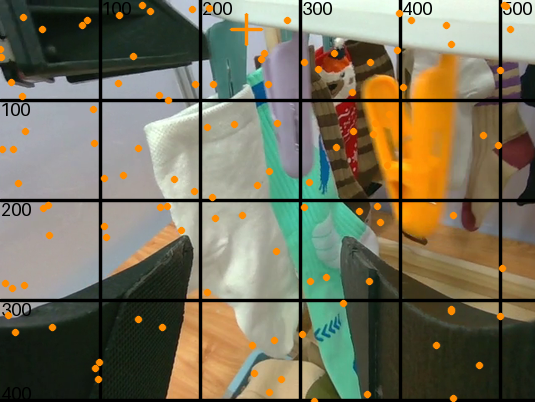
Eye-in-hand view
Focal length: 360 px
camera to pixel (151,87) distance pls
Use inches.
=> 31.8in.
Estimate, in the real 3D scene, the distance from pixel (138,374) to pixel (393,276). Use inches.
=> 2.9in.
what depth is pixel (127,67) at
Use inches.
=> 7.2in.
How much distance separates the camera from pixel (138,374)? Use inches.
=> 3.7in.
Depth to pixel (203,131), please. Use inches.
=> 8.0in.
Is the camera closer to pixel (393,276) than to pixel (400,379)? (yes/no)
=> No.
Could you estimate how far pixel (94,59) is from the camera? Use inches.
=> 6.8in.
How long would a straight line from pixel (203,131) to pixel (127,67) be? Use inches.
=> 1.9in.
